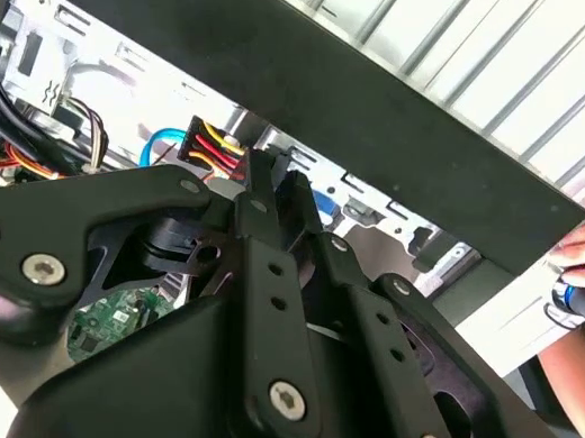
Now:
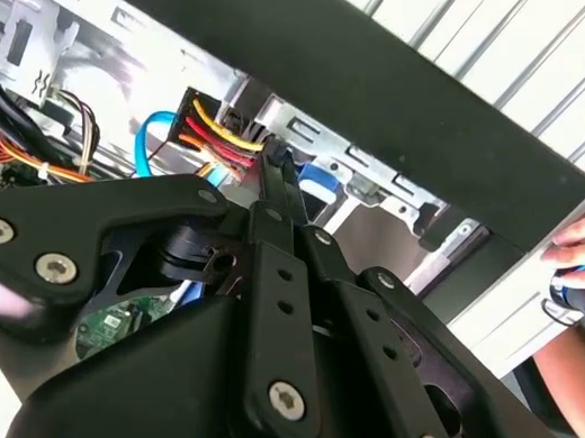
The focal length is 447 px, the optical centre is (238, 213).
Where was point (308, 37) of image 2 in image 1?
[305, 73]
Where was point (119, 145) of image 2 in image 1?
[128, 148]
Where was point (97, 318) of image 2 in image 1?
[106, 313]
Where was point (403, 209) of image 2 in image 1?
[398, 230]
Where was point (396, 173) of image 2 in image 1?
[390, 199]
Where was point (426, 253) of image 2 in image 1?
[419, 273]
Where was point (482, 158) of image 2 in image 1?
[474, 188]
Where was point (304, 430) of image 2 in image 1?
on the gripper
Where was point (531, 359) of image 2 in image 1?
[536, 356]
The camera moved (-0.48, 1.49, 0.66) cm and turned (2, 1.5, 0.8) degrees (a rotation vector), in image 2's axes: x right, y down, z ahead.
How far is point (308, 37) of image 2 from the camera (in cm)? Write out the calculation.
Same point in image 1: (305, 73)
Lens distortion: small
Without the rotation = (305, 73) rotated by (-2, -1.5, -0.8) degrees = (291, 90)
Disparity in y = 90 − 37 = 53 px
Pixels from centre = 90 − 213 = -123 px
Depth = (focal length × move down − pixels from centre × move ahead) ÷ disparity = (447 × 1.49 − (-123) × 0.66) ÷ 53 = (666.03 − (-81.18)) ÷ 53 = 747.21 ÷ 53 = 14.1 cm
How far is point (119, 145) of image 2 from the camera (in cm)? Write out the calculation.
Same point in image 1: (128, 148)
Lens distortion: small
Without the rotation = (128, 148) rotated by (-2, -1.5, -0.8) degrees = (115, 165)
Disparity in y = 165 − 145 = 20 px
Pixels from centre = 165 − 213 = -48 px
Depth = (focal length × move down − pixels from centre × move ahead) ÷ disparity = (447 × 1.49 − (-48) × 0.66) ÷ 20 = (666.03 − (-31.68)) ÷ 20 = 697.71 ÷ 20 = 34.9 cm
